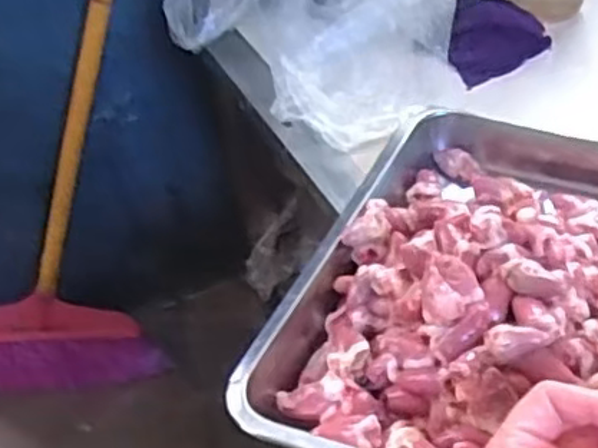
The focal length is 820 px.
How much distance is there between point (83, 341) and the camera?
110.9 centimetres

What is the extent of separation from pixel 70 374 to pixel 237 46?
20.87 inches

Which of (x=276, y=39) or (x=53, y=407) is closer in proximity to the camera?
(x=276, y=39)

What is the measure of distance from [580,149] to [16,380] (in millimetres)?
802

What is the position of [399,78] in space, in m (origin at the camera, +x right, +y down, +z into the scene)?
(0.091, -0.126, 0.719)

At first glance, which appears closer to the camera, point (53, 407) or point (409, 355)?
point (409, 355)

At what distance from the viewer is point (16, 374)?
110.4 cm

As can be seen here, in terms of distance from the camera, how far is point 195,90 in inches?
43.41

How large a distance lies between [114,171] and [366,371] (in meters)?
0.673

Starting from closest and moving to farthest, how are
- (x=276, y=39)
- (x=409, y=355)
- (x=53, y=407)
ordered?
(x=409, y=355) → (x=276, y=39) → (x=53, y=407)

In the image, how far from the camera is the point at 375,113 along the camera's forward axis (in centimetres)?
69.3

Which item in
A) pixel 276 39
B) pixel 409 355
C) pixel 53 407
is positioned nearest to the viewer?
pixel 409 355

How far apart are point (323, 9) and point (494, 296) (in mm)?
443

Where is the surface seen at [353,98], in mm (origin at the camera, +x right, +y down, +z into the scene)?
(50, -106, 710)

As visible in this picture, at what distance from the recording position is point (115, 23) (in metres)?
0.961

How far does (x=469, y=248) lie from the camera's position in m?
0.458

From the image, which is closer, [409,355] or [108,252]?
[409,355]

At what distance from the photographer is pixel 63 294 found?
3.568 ft

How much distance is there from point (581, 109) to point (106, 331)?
2.280 ft

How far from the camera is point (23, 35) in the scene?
0.967 metres

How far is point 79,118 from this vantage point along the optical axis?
99.5 centimetres

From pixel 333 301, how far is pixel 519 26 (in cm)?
36.2

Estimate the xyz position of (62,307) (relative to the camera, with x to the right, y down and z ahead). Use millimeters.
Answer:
(-297, 111, 1104)
